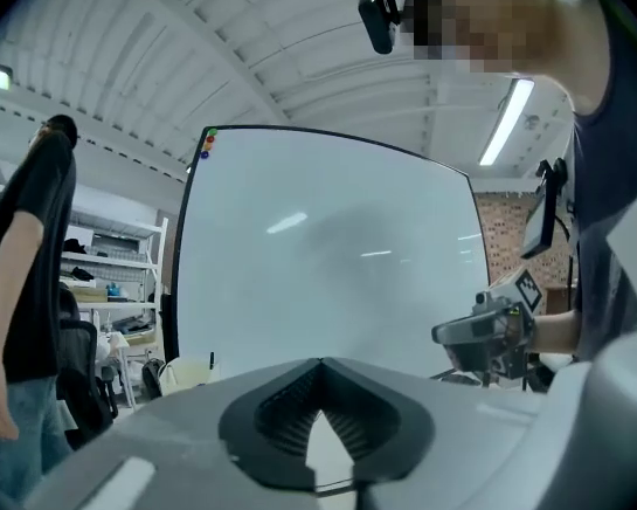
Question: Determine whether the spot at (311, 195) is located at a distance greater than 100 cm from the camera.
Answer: no

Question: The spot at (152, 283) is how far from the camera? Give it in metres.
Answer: about 3.573 m

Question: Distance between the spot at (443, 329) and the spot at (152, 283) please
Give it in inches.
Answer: about 224.3 in

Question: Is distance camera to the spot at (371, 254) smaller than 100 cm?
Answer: yes

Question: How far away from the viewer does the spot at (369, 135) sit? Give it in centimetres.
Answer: about 183.5 cm

